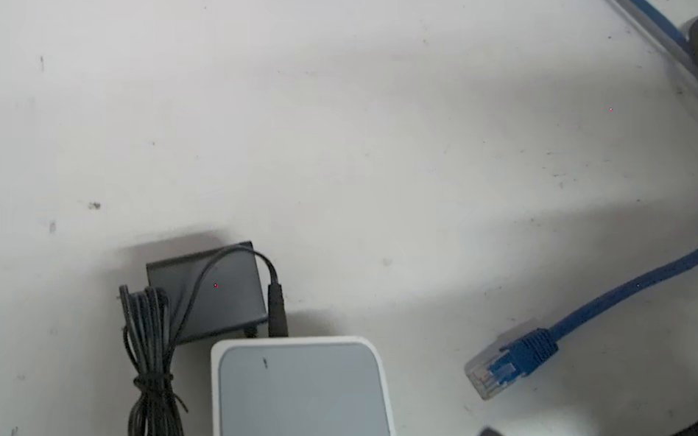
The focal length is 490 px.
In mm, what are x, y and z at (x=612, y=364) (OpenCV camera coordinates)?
(117, 62, 281)

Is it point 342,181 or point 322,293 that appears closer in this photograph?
point 322,293

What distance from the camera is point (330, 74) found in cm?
33.3

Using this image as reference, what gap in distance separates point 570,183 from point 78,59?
312 millimetres

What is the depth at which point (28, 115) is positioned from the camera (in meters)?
0.259

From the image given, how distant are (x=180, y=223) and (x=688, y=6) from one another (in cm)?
43.1

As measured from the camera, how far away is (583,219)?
1.055 ft

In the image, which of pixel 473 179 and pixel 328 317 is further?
pixel 473 179

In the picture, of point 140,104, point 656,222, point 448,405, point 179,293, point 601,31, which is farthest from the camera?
point 601,31

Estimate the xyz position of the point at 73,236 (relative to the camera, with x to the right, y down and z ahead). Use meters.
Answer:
(-0.142, 0.010, 0.234)

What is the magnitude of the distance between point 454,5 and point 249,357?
305 millimetres

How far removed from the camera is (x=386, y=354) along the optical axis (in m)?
0.252

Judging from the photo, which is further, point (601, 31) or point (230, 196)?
point (601, 31)

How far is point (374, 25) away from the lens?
1.205 ft

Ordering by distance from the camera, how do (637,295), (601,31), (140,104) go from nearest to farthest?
(140,104)
(637,295)
(601,31)

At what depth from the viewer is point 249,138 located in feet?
0.956

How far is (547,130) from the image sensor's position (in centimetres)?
35.1

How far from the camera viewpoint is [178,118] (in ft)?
0.934

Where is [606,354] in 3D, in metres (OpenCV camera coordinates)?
(0.116, 0.058, 0.283)

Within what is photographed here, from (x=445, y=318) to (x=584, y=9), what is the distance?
0.283 metres

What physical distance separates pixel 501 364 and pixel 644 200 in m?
0.145

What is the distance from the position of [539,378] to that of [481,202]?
89 millimetres

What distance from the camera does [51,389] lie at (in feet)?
0.657
